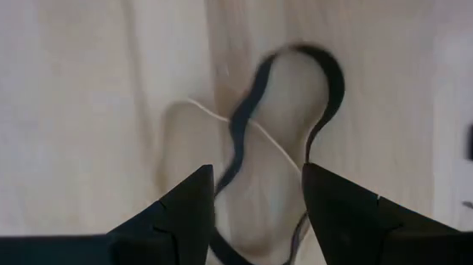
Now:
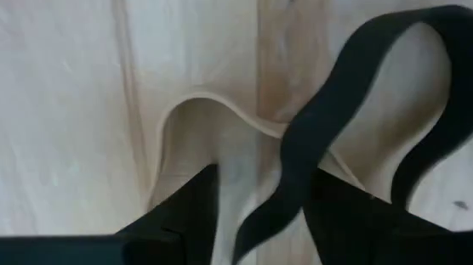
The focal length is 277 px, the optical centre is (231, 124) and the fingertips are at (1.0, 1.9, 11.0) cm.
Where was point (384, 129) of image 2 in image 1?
[296, 117]
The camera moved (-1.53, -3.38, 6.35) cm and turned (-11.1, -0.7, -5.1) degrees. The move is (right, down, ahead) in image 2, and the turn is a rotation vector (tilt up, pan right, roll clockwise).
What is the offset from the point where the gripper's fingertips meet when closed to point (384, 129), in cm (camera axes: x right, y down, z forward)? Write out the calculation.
In image 1: (296, 117)
Lens distortion: small
Corrected for the turn = (296, 117) rotated by (11.1, 0.7, 5.1) degrees = (304, 69)
Disparity in x = 304 - 384 = -80 px
Pixels from centre = 304 - 231 = 73 px
Depth = (focal length · move right - pixels from centre · move ahead) / disparity = (277 · (-1.53) - 73 · 6.35) / (-80) = (-423.81 - 463.55) / (-80) = -887.36 / (-80) = 11.1 cm
Right of the camera = (x - centre x) · depth / focal length = (384 - 231) · 11.1 / 277 = 6.1 cm
Down from the camera = (y - centre y) · depth / focal length = (129 - 124) · 11.1 / 277 = 0.2 cm
Offset = (right, down, depth) - fingertips = (6.1, 0.2, 11.1) - (1.0, 1.9, 11.0) = (5.1, -1.7, 0.1) cm
Is that point where the fingertips would close? no
